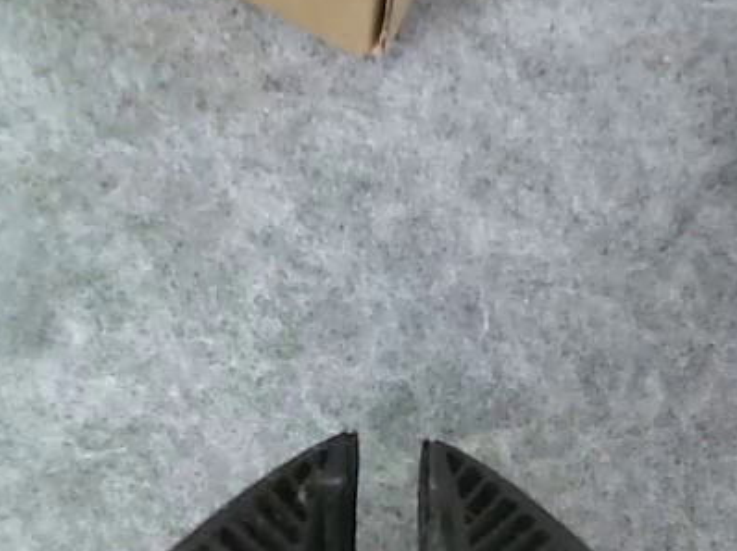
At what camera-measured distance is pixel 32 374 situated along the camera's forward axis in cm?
14.9

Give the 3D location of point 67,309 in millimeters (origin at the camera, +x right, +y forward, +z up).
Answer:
(-52, 151, -6)

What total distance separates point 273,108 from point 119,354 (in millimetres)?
52

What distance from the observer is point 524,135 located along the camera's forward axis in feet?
0.513

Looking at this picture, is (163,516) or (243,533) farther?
(163,516)

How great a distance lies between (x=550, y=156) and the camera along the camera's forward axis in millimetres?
156

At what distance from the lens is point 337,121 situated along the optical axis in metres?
0.156

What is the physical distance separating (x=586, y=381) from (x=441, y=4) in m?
0.076

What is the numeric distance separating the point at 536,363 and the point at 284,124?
0.063m

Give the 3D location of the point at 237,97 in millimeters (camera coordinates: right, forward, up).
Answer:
(-23, 157, 32)

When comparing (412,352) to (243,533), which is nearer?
(243,533)

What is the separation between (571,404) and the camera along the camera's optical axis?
0.147 m

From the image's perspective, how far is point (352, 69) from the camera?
0.158 meters

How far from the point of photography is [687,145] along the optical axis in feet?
0.511

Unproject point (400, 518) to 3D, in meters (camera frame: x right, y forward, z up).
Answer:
(0.006, 0.144, -0.043)

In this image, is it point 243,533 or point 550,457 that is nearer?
point 243,533

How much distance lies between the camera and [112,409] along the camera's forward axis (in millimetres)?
147

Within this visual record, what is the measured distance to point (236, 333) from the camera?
149 mm

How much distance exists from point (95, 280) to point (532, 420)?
0.081 meters

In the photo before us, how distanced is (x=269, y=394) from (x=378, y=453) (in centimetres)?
2.2
